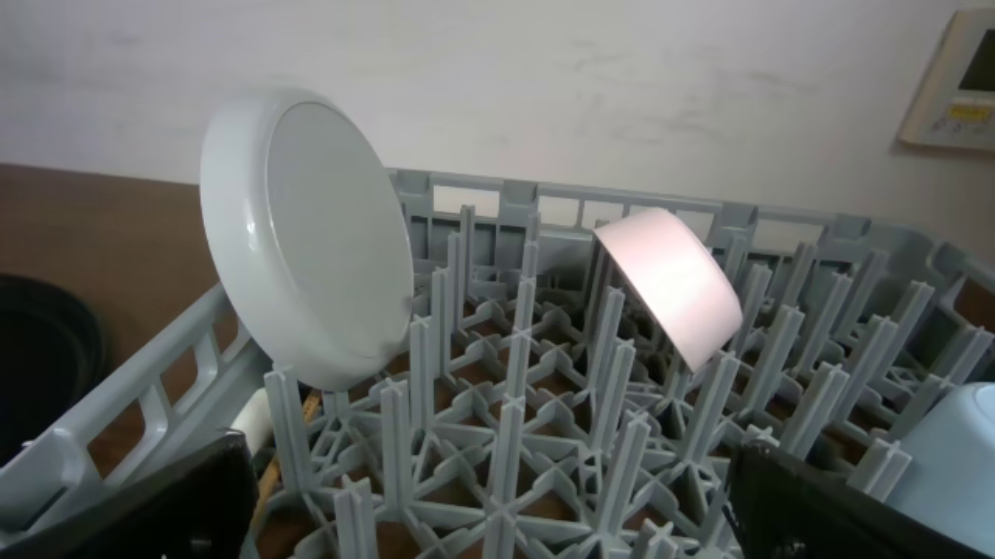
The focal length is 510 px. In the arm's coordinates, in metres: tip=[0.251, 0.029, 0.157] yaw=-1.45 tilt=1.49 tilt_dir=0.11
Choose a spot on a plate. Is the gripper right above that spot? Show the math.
Plate: pixel (311, 241)
Spot straight below the gripper: below the image
Error right in the image ≈ -0.091 m
Error up in the image ≈ 0.167 m
Image right, in the arm's axes = (cos(yaw), sin(yaw)) = (cos(-1.45), sin(-1.45)) = (0.121, -0.993)
Image up, in the arm's axes = (-sin(yaw), cos(yaw)) = (0.993, 0.121)
Move = error right · image right + error up · image up = -0.091 · (0.121, -0.993) + 0.167 · (0.993, 0.121) = (0.155, 0.111) m
New position = tip + move = (0.251, 0.029) + (0.155, 0.111) = (0.406, 0.140) m
Distance to move = √(0.155² + 0.111²) = 0.191 m
Lined up (within 0.02 m)? 0.191 ≥ 0.02, so no
